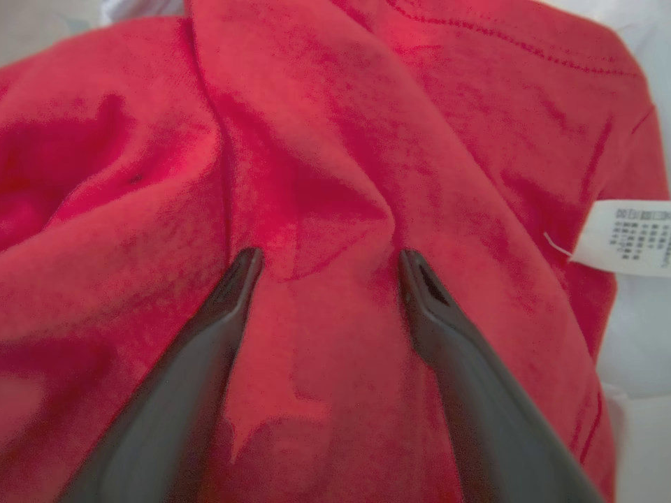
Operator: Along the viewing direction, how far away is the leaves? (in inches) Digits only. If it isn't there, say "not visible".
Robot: not visible
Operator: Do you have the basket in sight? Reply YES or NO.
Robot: NO
Operator: Determine whether pixel x=669, y=359 is positioned at a distance of less than 10 in from the camera. Reply YES or NO.
Robot: YES
Operator: Range to pixel x=669, y=397? (in inches) Digits only.
Robot: 4.4
Operator: Is there a small white tag in this image? Reply YES or NO.
Robot: YES
